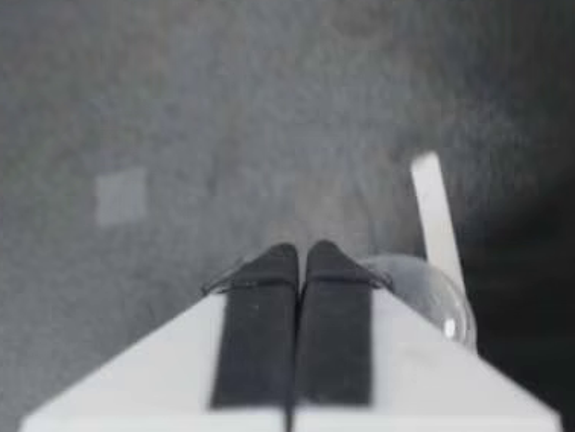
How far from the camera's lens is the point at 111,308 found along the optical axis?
1.082 ft

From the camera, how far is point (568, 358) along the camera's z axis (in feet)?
0.929

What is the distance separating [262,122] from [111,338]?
9.4 centimetres

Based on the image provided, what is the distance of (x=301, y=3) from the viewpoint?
375 millimetres

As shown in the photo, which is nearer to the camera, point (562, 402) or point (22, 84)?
point (562, 402)

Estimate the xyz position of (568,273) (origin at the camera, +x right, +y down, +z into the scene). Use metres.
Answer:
(0.086, 0.017, 0.296)

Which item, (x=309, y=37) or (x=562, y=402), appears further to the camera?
(x=309, y=37)

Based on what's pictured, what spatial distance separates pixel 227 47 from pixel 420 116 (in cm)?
8.3

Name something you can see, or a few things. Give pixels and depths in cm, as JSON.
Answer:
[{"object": "strip", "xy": [431, 209], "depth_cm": 31.8}, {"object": "cup", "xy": [440, 303], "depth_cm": 27.1}]

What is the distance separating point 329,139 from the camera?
0.342 meters

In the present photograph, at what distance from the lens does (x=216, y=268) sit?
32.7 cm

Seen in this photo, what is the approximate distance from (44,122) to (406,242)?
15.3 centimetres

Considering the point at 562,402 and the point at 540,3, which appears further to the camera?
the point at 540,3

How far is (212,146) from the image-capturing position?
0.352 m

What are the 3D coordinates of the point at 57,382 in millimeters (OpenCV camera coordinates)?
(-77, 56, 321)

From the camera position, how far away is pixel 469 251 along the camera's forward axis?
0.308 m

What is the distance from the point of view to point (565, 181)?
1.021 ft

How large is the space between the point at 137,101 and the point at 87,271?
0.072 m
